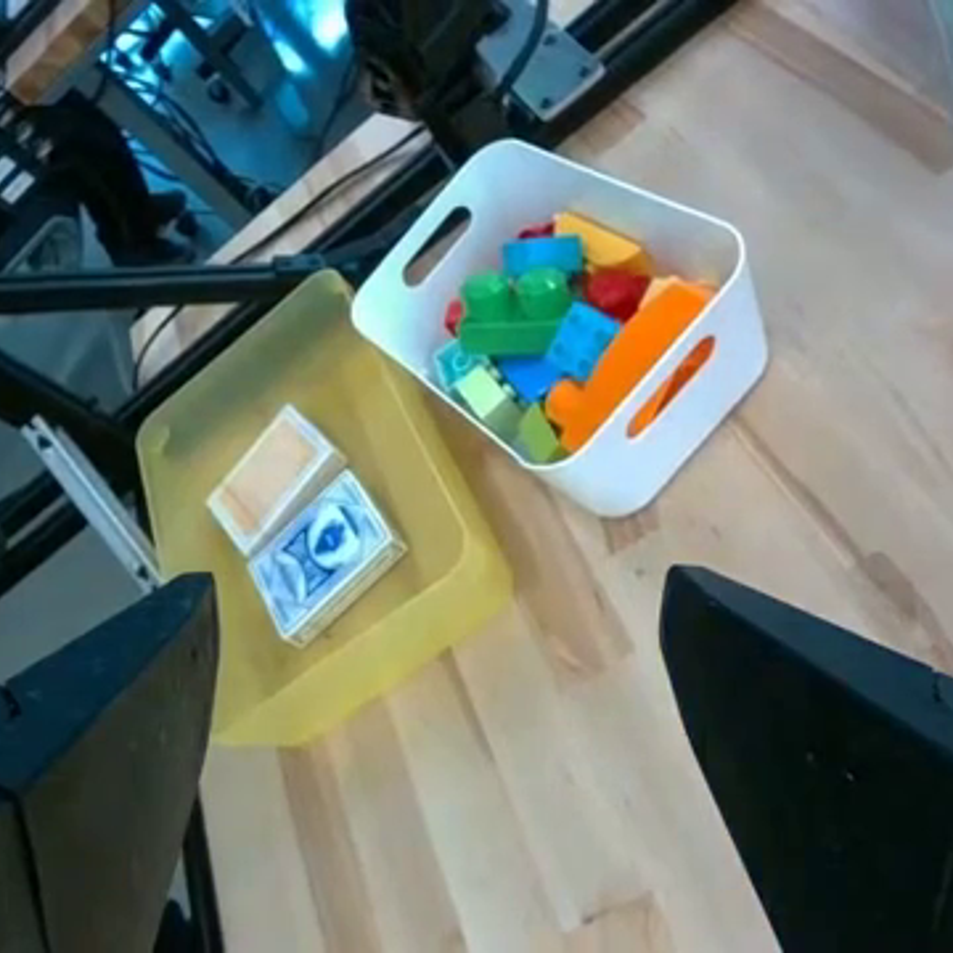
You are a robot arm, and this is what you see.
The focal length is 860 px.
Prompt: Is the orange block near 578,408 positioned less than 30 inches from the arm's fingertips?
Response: Yes

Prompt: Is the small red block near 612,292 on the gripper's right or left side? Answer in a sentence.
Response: The answer is right.

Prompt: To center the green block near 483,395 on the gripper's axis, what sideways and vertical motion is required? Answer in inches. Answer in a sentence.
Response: To line the gripper up with the green block near 483,395 in its own frame, it should move 1.8 inches to the right and 2.9 inches down.

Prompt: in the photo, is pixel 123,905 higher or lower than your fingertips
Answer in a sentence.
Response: In the photo, pixel 123,905 appears lower than the fingertips.

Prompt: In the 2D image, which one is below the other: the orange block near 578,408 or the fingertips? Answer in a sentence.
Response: The fingertips appear below the orange block near 578,408 in the 2D image.

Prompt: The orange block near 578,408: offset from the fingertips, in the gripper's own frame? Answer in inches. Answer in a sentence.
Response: Go 3.4 inches to the right, 2.5 inches down and 12.0 inches forward.

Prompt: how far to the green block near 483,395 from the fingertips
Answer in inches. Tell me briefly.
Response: About 14.7 inches from the green block near 483,395.

